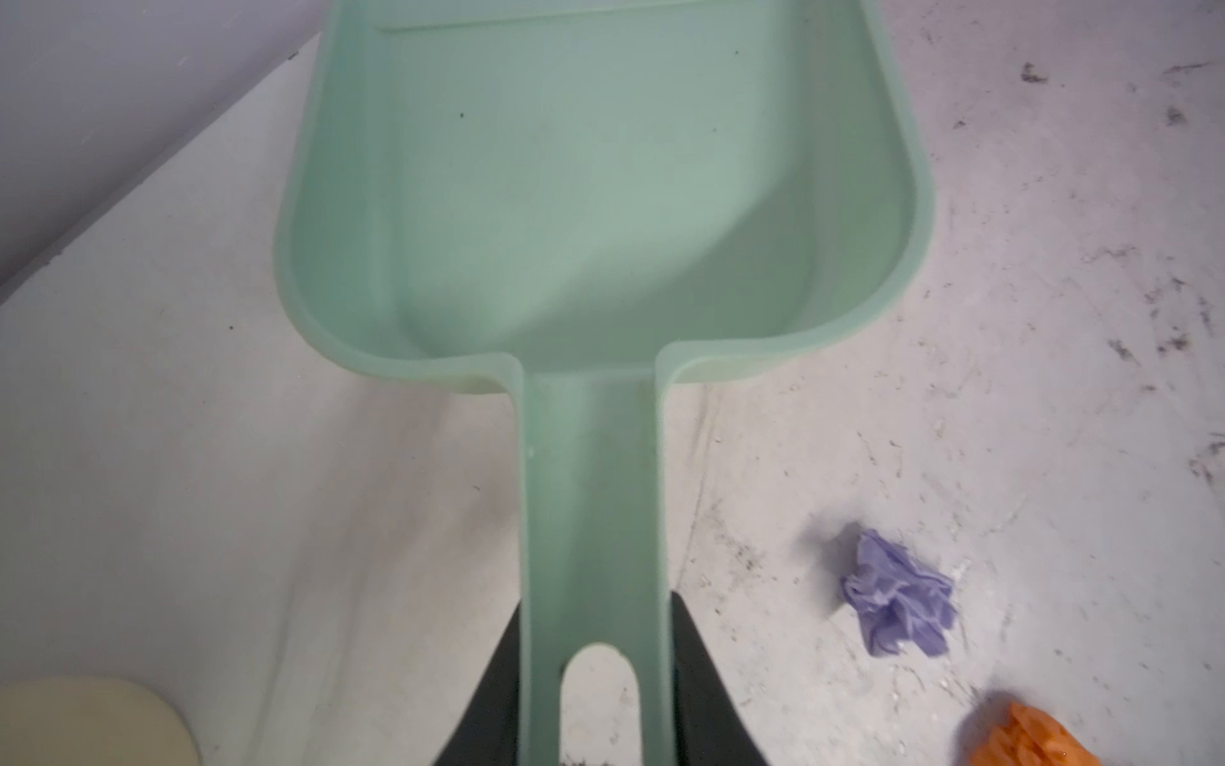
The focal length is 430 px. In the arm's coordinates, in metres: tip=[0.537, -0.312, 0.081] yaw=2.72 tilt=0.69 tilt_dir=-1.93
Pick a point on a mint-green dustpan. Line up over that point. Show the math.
Mint-green dustpan: pixel (597, 198)
Spot straight below the gripper: (608, 572)
Offset right in the picture ≈ -0.001 m
Offset up in the picture ≈ 0.114 m
Picture right, in the arm's axes = (cos(yaw), sin(yaw)) = (cos(2.72), sin(2.72)) = (-0.912, 0.409)
Picture up, in the arm's axes = (-sin(yaw), cos(yaw)) = (-0.409, -0.912)
Move = offset right * picture right + offset up * picture up = -0.001 * (-0.912, 0.409) + 0.114 * (-0.409, -0.912) = (-0.046, -0.104) m
Goal = tip + move = (0.537, -0.312) + (-0.046, -0.104) = (0.491, -0.416) m
Length of the move = sqrt((-0.046)^2 + (-0.104)^2) = 0.114 m
Lined up before the move (within 0.02 m)? 0.114 >= 0.02, so no
